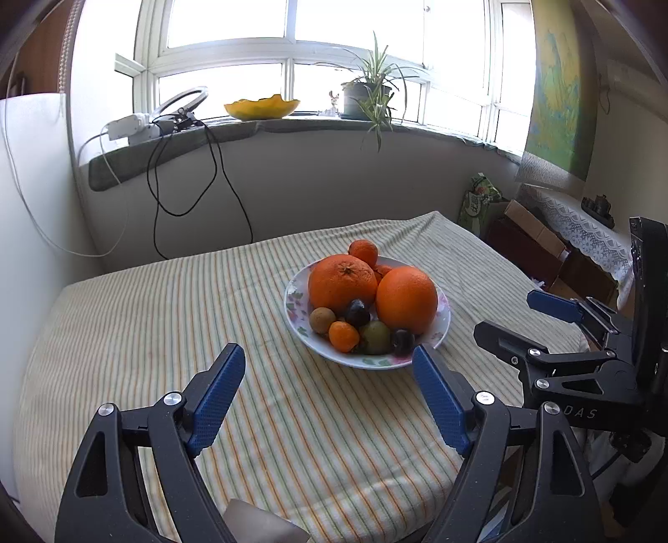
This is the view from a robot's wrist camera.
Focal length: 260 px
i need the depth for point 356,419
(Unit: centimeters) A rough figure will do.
~19 centimeters
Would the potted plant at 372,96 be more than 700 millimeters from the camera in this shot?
no
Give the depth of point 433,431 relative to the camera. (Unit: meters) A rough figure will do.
~0.18 meters
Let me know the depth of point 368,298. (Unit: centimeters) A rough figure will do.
~25 centimeters
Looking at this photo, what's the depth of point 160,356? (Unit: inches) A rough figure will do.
~9 inches
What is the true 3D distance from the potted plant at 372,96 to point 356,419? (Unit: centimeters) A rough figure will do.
~60 centimeters
